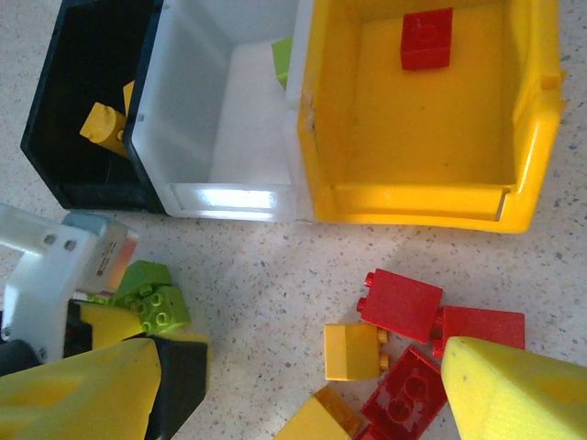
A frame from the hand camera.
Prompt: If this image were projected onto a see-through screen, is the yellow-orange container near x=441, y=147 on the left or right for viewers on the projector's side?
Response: right

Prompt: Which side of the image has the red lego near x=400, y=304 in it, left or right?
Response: right

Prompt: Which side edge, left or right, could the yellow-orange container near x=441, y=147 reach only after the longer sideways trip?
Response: left

